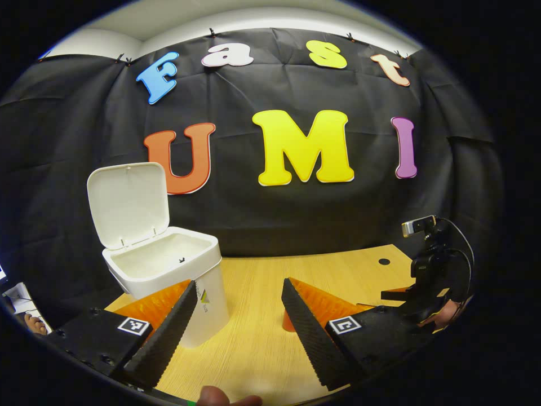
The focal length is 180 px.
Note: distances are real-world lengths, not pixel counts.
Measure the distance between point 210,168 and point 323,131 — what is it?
17.04 inches

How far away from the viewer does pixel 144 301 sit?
80mm

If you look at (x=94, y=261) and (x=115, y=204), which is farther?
(x=94, y=261)

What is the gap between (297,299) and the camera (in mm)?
105

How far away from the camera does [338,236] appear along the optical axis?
67.1 centimetres

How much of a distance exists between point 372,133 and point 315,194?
14.24 inches

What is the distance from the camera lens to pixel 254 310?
1.395ft

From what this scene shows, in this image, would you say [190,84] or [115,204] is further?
[190,84]

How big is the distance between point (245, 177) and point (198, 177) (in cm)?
17.3

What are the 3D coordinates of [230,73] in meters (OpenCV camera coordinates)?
(-0.132, -0.592, 0.529)

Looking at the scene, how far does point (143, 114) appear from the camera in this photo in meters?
0.553

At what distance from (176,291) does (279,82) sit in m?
0.747

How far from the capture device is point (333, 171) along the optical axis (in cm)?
60.4

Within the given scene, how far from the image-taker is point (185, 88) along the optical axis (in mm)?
539

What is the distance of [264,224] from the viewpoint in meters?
0.655

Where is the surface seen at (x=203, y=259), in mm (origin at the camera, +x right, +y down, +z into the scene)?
(-111, 108, 275)

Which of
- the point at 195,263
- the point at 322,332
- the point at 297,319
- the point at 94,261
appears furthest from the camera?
the point at 94,261
